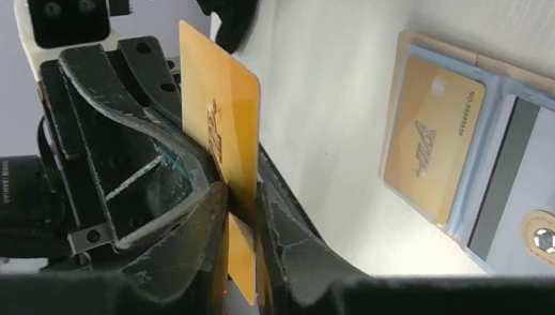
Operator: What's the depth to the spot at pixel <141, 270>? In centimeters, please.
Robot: 7.7 centimeters
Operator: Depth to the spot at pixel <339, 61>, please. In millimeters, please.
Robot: 356 millimeters
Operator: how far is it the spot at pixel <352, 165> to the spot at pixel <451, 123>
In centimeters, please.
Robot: 11.7 centimeters
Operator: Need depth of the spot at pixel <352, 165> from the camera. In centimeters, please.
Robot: 36.1 centimeters
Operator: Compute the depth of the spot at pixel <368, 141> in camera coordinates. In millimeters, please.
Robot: 339 millimeters
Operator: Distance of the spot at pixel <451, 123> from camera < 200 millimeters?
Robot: no
